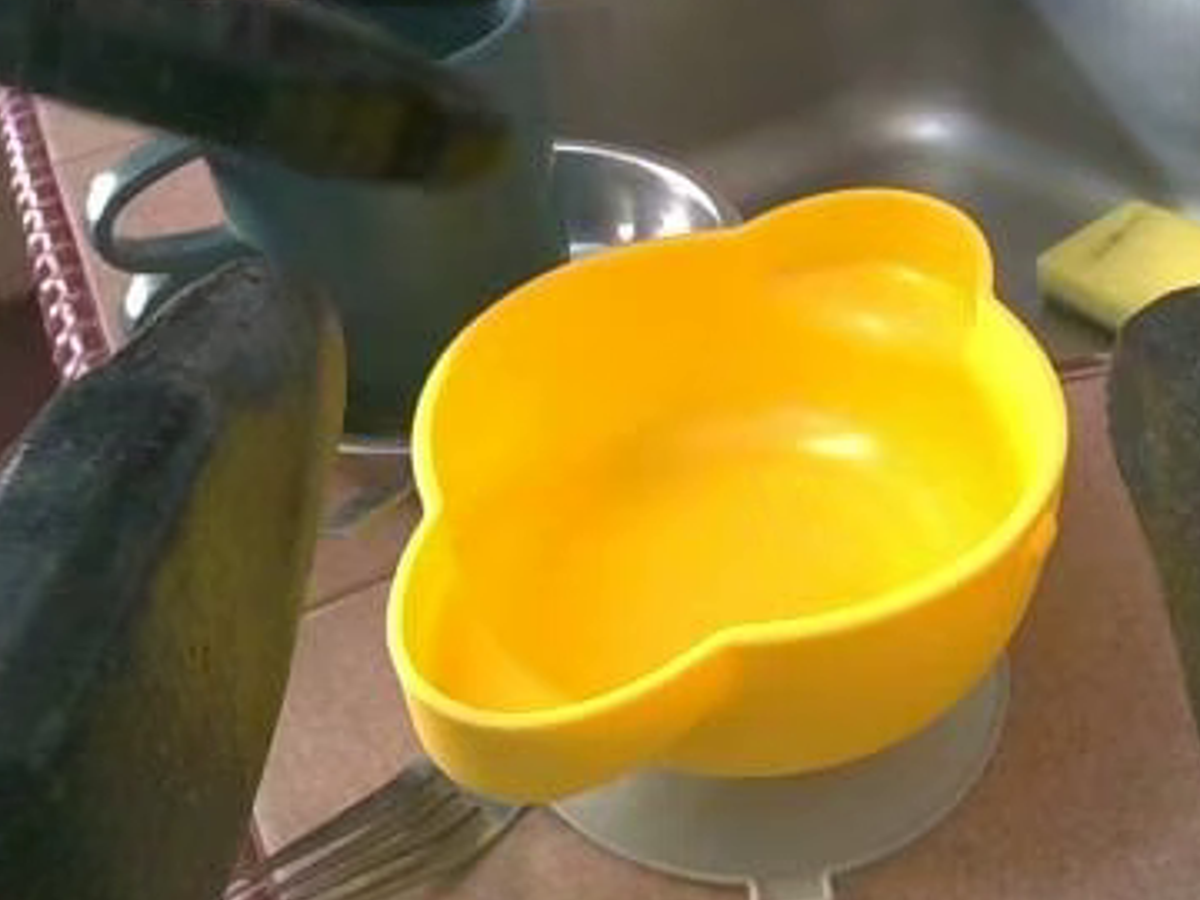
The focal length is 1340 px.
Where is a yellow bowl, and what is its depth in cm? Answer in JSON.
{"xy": [738, 511], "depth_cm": 26.3}
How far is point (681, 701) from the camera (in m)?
0.180
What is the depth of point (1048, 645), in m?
0.259
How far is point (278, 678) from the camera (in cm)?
8.6
